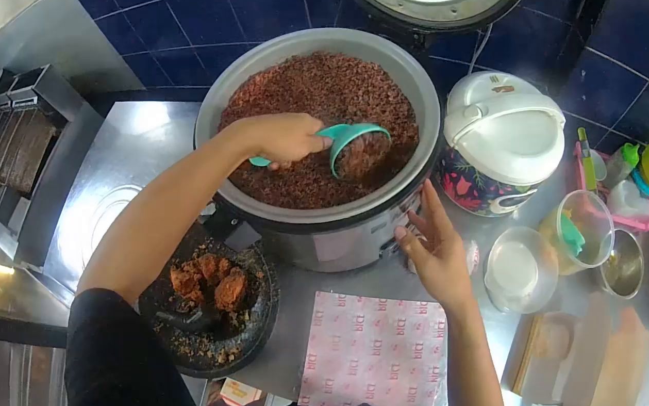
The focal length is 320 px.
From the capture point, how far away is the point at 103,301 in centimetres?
23.7

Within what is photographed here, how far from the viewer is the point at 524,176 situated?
456mm

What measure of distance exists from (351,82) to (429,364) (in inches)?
21.86

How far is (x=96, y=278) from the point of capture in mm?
235

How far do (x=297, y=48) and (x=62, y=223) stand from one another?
94.8 centimetres

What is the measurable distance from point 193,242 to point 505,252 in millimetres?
665

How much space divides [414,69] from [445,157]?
0.690 ft

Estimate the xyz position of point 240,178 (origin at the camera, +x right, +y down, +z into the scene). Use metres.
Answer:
(-0.117, -0.034, 0.429)

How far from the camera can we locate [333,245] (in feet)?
1.963

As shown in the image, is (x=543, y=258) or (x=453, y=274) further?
(x=543, y=258)

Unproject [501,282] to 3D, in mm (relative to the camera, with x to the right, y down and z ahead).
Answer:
(362, 158, 562)

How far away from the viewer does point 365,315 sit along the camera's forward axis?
0.606 metres

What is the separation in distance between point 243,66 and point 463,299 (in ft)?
1.611

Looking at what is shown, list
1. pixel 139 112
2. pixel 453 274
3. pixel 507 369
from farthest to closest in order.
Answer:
pixel 139 112
pixel 507 369
pixel 453 274

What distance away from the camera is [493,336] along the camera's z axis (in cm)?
54.8

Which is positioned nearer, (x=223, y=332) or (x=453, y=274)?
(x=453, y=274)

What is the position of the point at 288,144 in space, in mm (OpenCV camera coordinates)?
(-42, -67, 362)

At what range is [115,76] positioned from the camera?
0.988m

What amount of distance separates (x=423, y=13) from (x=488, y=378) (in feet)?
1.707

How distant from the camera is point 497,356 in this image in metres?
0.541

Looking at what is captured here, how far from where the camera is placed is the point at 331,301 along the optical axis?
62.1 centimetres

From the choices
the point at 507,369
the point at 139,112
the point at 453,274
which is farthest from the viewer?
the point at 139,112

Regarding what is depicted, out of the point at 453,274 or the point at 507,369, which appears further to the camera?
the point at 507,369
